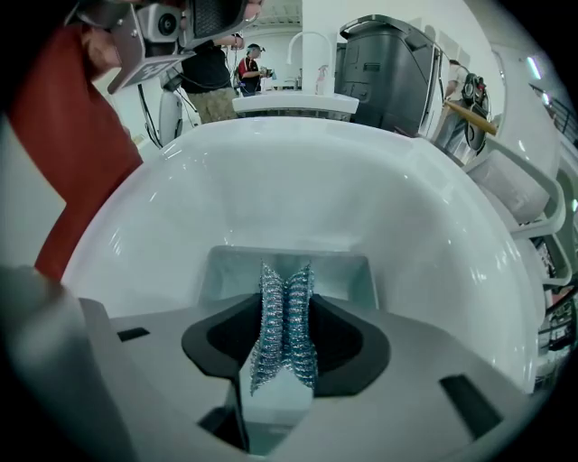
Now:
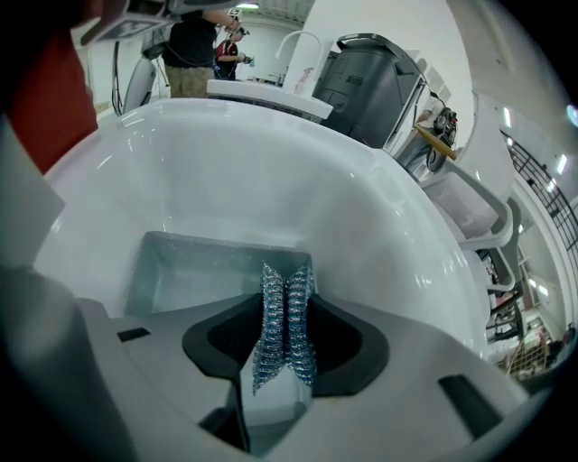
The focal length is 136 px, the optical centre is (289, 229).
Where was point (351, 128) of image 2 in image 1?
[381, 117]
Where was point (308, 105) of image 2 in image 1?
[333, 103]
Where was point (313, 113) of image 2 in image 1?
[340, 110]
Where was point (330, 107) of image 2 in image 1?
[356, 101]
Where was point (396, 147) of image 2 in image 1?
[431, 129]
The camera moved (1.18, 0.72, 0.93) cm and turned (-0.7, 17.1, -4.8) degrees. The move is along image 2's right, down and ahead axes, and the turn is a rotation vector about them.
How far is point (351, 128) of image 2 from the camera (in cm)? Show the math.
Same point in image 1: (381, 117)
Lens distortion: too large to triangulate
Depth by eye ~ 66.4 cm
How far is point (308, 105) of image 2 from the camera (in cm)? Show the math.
Same point in image 1: (333, 103)
Lens distortion: too large to triangulate
Depth by eye ~ 39.7 cm
